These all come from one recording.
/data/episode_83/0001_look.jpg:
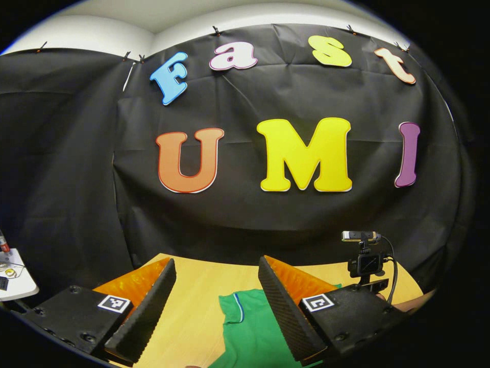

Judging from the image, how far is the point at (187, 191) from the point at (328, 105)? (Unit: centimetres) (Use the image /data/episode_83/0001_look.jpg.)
approx. 62.6 centimetres
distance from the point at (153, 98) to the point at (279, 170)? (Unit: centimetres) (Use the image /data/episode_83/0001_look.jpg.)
approx. 67.4 centimetres
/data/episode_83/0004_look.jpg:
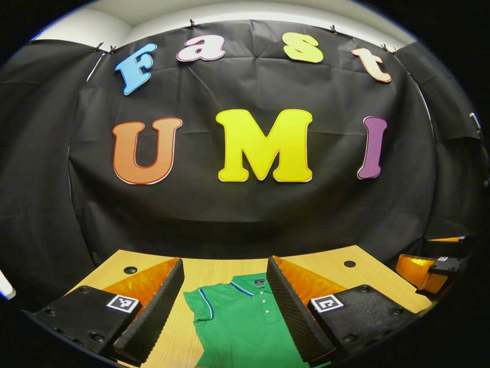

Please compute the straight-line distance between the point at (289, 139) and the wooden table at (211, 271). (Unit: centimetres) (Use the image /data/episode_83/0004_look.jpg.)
approx. 54.8 centimetres
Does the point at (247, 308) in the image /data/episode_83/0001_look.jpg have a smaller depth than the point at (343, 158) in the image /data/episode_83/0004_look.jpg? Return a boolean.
true
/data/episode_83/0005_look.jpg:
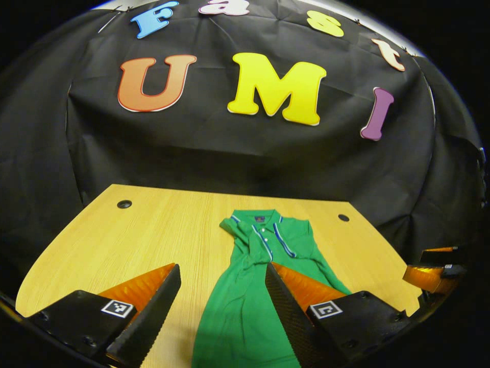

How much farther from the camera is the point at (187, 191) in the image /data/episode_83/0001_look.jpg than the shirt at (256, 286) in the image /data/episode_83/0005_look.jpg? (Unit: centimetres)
33.2 centimetres
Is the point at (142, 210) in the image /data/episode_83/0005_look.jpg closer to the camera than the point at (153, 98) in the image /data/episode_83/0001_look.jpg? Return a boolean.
true
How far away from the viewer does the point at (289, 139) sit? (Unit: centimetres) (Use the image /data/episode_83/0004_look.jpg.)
approx. 50.7 centimetres
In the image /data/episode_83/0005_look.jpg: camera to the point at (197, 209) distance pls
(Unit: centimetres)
approx. 46.6 centimetres
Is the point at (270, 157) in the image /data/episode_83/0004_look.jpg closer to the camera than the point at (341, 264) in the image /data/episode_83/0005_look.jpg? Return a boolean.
false
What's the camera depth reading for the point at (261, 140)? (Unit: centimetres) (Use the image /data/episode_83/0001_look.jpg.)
approx. 52.7 centimetres
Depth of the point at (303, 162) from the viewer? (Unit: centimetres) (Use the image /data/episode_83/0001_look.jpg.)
approx. 49.8 centimetres
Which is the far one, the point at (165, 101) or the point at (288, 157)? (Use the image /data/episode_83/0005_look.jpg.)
the point at (288, 157)
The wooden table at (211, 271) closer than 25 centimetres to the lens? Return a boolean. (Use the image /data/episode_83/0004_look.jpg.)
false
